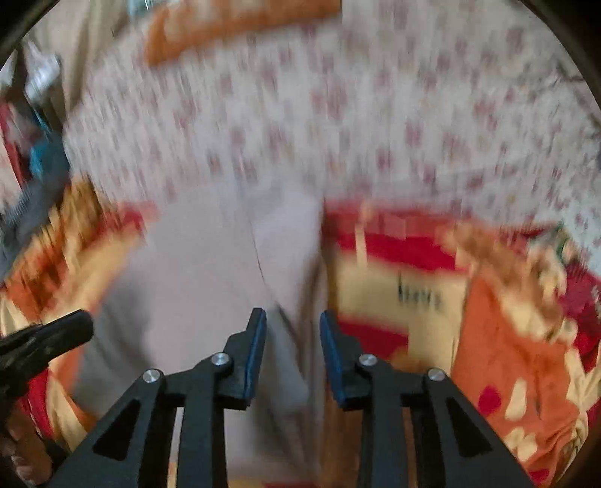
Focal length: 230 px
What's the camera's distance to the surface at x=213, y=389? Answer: It's roughly 6.2 cm from the lens.
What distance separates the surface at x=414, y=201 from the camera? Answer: It's 28.7 cm away.
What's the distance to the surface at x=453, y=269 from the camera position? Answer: It's 20.9 cm away.
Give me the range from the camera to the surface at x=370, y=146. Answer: Looks like 27.7 cm.
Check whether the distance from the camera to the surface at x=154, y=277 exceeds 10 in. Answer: No
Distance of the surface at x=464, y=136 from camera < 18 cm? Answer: No
